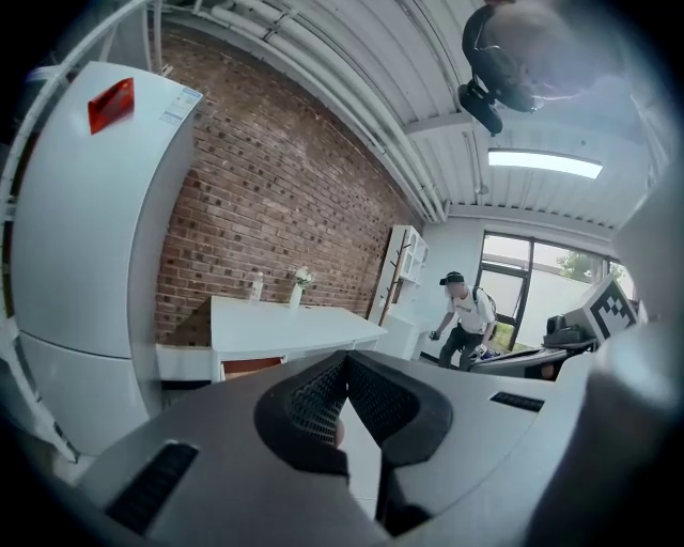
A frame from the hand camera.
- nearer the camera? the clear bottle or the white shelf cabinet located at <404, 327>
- The clear bottle
